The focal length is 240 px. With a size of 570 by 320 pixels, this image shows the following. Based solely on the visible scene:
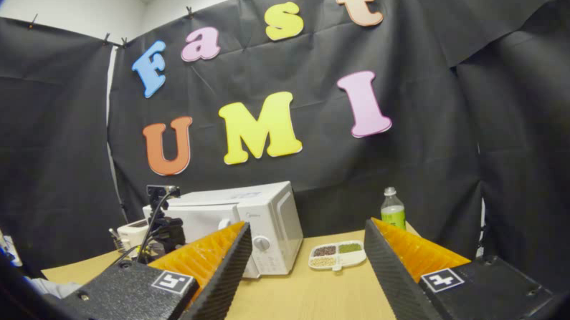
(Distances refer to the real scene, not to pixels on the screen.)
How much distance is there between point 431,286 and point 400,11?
1.234 metres

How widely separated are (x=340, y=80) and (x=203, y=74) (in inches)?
26.66

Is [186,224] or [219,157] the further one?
[219,157]

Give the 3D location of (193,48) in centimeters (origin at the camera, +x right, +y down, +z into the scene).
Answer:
(-50.7, -66.0, 103.4)

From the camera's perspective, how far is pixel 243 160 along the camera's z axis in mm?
990

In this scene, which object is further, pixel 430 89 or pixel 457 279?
pixel 430 89

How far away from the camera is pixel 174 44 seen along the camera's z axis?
1.050 meters

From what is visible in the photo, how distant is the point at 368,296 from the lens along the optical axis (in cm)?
38.9

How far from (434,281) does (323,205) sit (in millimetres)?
850

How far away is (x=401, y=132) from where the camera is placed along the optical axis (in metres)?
0.830

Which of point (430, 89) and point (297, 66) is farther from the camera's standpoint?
point (297, 66)

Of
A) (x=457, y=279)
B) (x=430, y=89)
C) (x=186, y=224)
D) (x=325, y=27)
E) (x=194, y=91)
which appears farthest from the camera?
(x=194, y=91)

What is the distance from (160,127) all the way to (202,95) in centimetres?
28.9

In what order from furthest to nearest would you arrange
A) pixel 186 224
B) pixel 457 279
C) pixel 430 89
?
pixel 430 89 → pixel 186 224 → pixel 457 279

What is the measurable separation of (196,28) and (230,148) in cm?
81.5

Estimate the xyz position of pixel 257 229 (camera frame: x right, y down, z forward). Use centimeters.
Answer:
(-6.8, 19.4, 54.2)

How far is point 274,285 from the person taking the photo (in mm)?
518

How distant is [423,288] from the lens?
72 mm

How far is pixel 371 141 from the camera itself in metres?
0.859

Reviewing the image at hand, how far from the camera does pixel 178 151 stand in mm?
1028

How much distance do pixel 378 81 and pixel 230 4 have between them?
970 mm

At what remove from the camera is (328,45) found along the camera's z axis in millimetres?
901

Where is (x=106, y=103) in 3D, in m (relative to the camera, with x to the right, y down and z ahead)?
(-1.047, -0.326, 1.008)
